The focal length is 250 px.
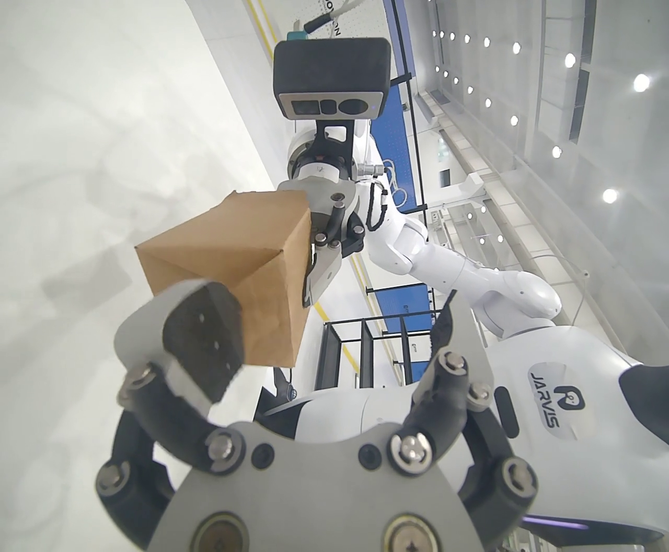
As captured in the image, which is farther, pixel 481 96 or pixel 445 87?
pixel 445 87

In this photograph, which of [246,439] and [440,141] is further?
[440,141]

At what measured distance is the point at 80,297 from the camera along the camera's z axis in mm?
225

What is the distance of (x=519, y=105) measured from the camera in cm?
440.2

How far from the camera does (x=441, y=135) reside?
5.868m

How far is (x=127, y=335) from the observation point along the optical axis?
0.235ft

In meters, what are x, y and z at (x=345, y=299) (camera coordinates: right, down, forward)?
(0.315, 0.234, 3.098)

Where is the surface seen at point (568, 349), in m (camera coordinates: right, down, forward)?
(0.362, 0.100, 0.341)

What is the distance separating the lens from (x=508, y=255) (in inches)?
191.94

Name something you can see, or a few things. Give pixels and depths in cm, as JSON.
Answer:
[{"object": "carton", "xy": [235, 261], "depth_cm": 11.9}]

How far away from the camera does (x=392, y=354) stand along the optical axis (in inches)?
153.57

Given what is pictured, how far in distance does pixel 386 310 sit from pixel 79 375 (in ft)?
13.478

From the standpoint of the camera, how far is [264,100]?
209.3 cm

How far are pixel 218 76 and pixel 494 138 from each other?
264.43 inches

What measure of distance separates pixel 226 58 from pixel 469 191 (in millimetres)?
5571

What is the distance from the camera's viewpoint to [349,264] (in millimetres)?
3639

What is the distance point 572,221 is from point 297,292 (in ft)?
19.088

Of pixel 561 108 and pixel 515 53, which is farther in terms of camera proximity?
pixel 515 53
